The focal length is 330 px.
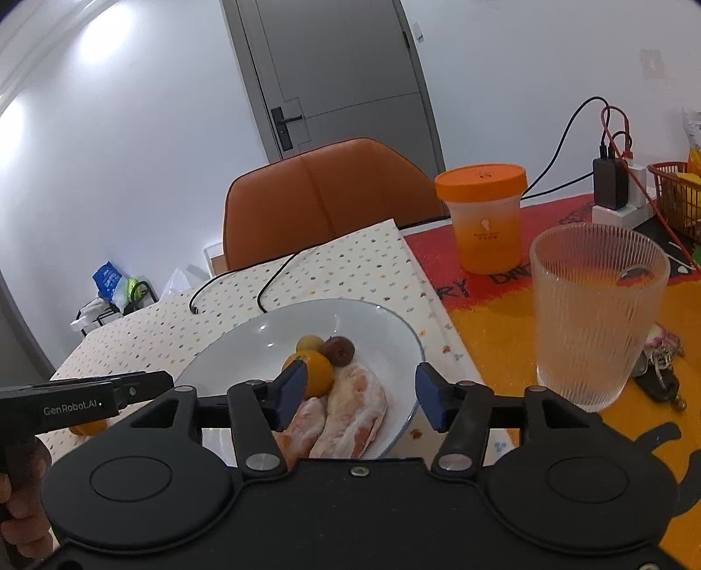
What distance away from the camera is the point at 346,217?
27.98 inches

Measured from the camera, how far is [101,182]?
143.5 centimetres

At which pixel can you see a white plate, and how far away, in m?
[394, 324], 0.245 m

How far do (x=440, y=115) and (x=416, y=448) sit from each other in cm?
162.5

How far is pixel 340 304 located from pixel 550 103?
2.641 feet

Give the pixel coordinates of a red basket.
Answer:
(675, 193)

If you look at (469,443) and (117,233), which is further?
(117,233)

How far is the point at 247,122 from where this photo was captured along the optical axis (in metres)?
1.45

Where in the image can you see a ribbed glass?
(596,316)

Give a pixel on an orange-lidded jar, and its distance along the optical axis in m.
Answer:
[486, 219], 0.309 m

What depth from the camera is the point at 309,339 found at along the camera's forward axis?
0.27m

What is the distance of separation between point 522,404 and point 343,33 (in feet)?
5.92

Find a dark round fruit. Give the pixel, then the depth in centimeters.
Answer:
[338,350], 25.2 centimeters

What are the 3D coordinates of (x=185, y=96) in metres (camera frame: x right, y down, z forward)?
(-0.921, -1.024, 1.329)

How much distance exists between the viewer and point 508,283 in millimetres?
319

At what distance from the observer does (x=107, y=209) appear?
1.51 m

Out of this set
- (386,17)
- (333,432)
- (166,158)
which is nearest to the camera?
(333,432)

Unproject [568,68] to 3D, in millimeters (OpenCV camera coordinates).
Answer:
(485, -514, 511)

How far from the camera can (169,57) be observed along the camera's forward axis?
120.3 centimetres

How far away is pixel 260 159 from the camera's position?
1.55 m

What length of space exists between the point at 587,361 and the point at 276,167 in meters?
0.69
